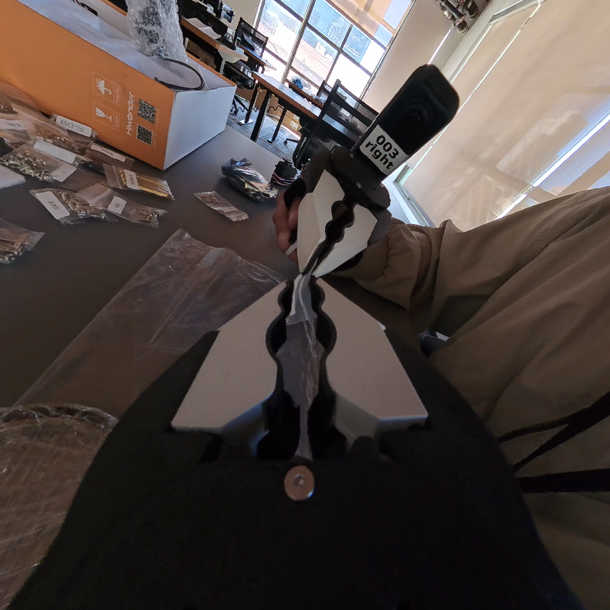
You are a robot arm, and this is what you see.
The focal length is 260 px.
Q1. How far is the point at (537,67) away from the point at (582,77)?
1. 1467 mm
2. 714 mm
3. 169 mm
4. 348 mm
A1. 2.

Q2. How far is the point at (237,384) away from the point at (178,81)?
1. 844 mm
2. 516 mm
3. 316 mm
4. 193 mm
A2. 2.

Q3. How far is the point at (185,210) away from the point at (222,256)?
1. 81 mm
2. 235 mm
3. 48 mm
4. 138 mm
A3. 1.

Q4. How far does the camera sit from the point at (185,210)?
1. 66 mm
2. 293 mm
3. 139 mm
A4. 2.

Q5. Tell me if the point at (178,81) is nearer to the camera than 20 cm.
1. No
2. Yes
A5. 1.

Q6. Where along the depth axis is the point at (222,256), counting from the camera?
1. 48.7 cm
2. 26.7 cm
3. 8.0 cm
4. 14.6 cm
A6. 2.

